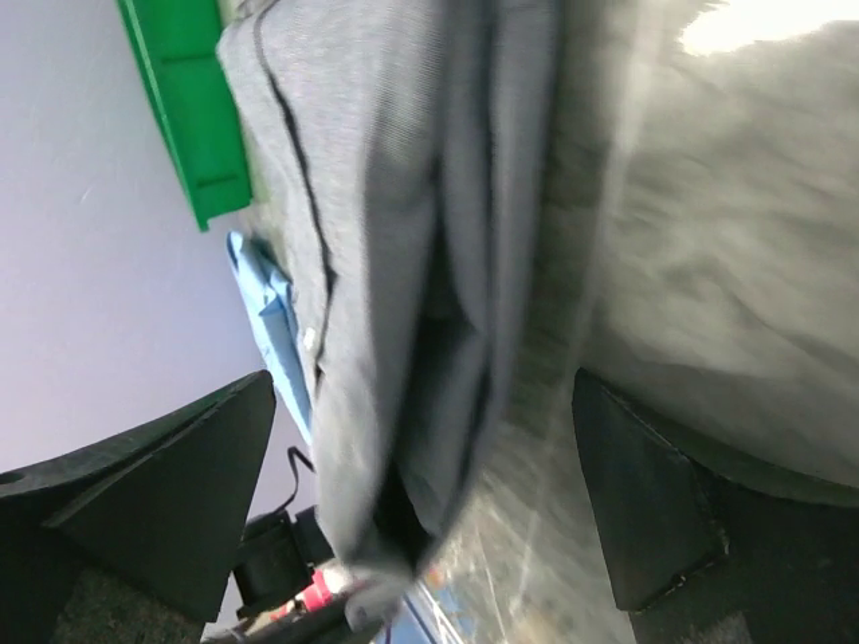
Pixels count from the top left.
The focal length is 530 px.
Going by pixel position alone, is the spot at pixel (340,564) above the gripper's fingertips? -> No.
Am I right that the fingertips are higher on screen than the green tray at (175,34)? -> No.
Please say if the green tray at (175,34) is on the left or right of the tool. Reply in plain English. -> Easy: left.
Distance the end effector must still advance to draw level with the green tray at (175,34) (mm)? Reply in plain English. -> Estimated 349 mm.
